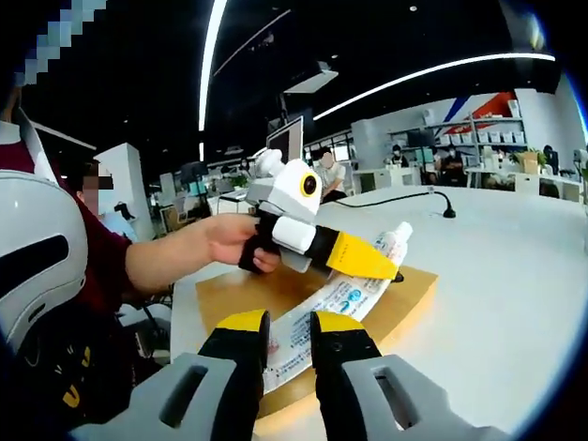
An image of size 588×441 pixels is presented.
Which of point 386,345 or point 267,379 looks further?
point 386,345

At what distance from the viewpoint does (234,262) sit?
234 millimetres

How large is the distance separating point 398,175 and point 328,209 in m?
3.34

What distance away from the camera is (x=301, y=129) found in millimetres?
675

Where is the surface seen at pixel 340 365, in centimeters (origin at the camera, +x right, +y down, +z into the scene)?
(1.8, 5.6, 6.0)

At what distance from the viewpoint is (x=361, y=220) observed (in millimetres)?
517

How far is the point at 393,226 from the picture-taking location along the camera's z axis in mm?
419

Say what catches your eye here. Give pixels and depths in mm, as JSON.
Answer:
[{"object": "toothpaste", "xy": [348, 298], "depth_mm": 129}, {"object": "board", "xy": [406, 302], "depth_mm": 144}, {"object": "cap", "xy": [399, 236], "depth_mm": 134}]

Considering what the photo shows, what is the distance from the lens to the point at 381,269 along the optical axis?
12.1cm

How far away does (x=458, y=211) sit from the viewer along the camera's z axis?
16.42 inches

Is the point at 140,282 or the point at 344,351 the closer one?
the point at 344,351

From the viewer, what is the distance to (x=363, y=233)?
0.42 meters

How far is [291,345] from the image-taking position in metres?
0.11

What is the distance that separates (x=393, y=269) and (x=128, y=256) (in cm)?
32.5

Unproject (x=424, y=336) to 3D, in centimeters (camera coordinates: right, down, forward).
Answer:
(11.7, 10.3, 12.5)

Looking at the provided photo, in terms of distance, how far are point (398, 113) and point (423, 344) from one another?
6056 millimetres

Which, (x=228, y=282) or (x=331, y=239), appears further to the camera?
(x=228, y=282)

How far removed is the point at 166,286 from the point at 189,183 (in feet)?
13.19
